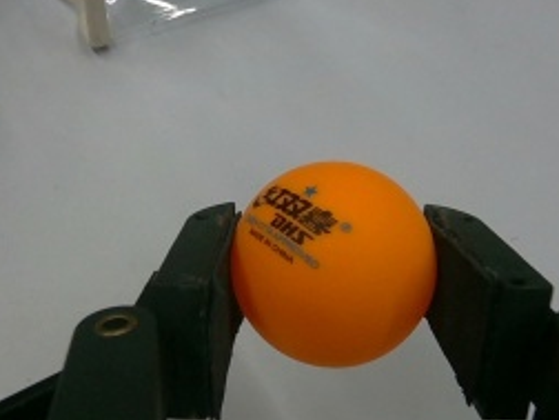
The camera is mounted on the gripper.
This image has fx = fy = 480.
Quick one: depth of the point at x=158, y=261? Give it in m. 0.182 metres
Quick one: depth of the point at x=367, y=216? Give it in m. 0.068 metres
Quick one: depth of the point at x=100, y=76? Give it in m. 0.235 metres
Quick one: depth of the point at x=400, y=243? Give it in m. 0.069 metres
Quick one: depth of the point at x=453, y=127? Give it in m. 0.232 metres
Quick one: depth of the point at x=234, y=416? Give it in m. 0.154 metres
